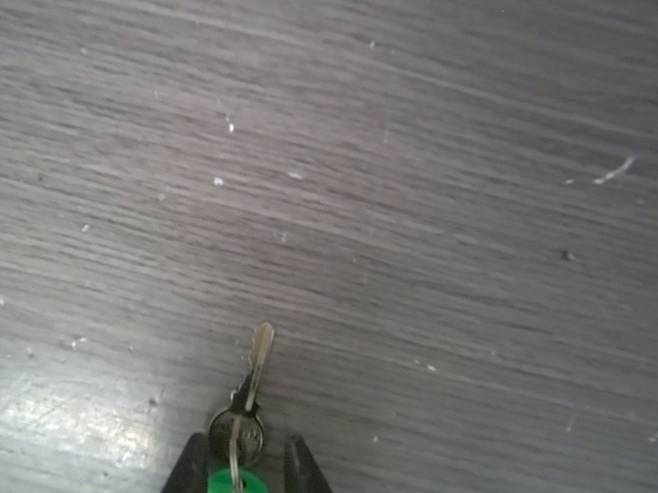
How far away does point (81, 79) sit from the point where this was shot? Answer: 8.2 cm
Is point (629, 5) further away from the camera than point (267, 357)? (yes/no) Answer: yes
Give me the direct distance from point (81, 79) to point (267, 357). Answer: 9.0 cm
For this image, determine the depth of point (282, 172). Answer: 9.6 cm
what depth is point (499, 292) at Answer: 11.1 cm
